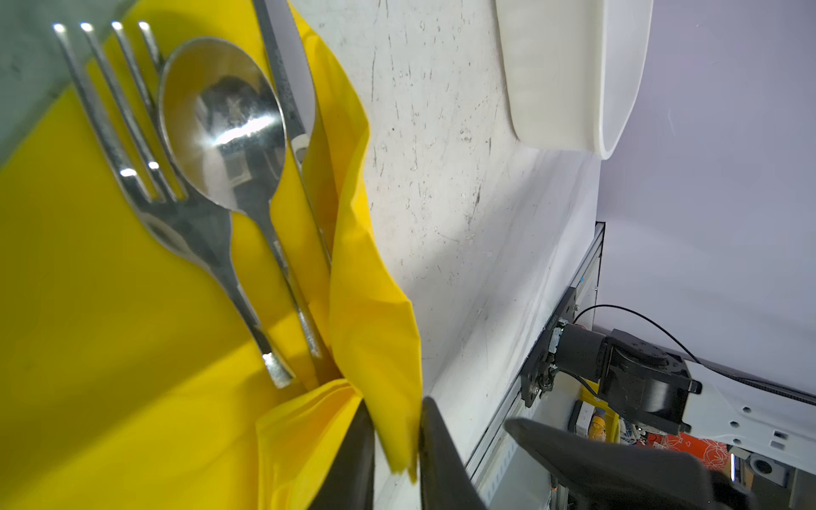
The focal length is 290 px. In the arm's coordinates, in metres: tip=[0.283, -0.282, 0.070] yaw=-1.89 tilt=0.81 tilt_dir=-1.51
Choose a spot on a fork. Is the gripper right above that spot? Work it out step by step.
Fork: pixel (188, 224)
Going straight down, the gripper lands at: (317, 354)
Offset right in the image ~ -0.041 m
Offset up in the image ~ 0.058 m
Image right, in the arm's axes = (cos(yaw), sin(yaw)) = (cos(-1.89), sin(-1.89)) = (-0.314, -0.949)
Image up, in the arm's axes = (-sin(yaw), cos(yaw)) = (0.949, -0.314)
Move = offset right * image right + offset up * image up = -0.041 * (-0.314, -0.949) + 0.058 * (0.949, -0.314) = (0.068, 0.021) m
Target = tip + move = (0.283, -0.282) + (0.068, 0.021) = (0.351, -0.261) m
Length of the move = sqrt(0.068**2 + 0.021**2) = 0.071 m
Lined up (within 0.02 m)? 0.071 >= 0.02, so no
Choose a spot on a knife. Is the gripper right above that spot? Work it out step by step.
Knife: pixel (276, 20)
Going straight down, the gripper lands at: (317, 354)
Offset right in the image ~ -0.009 m
Offset up in the image ~ 0.121 m
Image right, in the arm's axes = (cos(yaw), sin(yaw)) = (cos(-1.89), sin(-1.89)) = (-0.314, -0.949)
Image up, in the arm's axes = (-sin(yaw), cos(yaw)) = (0.949, -0.314)
Move = offset right * image right + offset up * image up = -0.009 * (-0.314, -0.949) + 0.121 * (0.949, -0.314) = (0.118, -0.029) m
Target = tip + move = (0.283, -0.282) + (0.118, -0.029) = (0.401, -0.311) m
Length of the move = sqrt(0.118**2 + (-0.029)**2) = 0.122 m
Lined up (within 0.02 m)? 0.122 >= 0.02, so no
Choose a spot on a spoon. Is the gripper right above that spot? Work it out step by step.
Spoon: pixel (219, 109)
Going straight down, the gripper lands at: (317, 354)
Offset right in the image ~ -0.033 m
Offset up in the image ~ 0.089 m
Image right, in the arm's axes = (cos(yaw), sin(yaw)) = (cos(-1.89), sin(-1.89)) = (-0.314, -0.949)
Image up, in the arm's axes = (-sin(yaw), cos(yaw)) = (0.949, -0.314)
Move = offset right * image right + offset up * image up = -0.033 * (-0.314, -0.949) + 0.089 * (0.949, -0.314) = (0.095, 0.003) m
Target = tip + move = (0.283, -0.282) + (0.095, 0.003) = (0.378, -0.279) m
Length of the move = sqrt(0.095**2 + 0.003**2) = 0.095 m
Lined up (within 0.02 m)? 0.095 >= 0.02, so no
